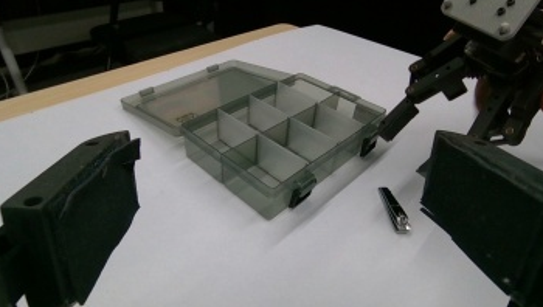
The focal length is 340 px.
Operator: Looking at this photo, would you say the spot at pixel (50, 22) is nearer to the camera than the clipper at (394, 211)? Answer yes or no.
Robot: no
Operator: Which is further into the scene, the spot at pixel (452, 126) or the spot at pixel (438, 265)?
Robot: The more distant is the spot at pixel (452, 126).
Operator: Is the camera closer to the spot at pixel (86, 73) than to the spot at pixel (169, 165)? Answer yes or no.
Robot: no
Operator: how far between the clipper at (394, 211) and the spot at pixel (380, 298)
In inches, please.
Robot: About 3.3 in apart.
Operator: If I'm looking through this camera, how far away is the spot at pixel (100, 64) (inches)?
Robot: I'd say 71.3 in.
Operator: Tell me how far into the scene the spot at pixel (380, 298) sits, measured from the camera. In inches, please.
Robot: The camera is 10.0 in from the spot at pixel (380, 298).
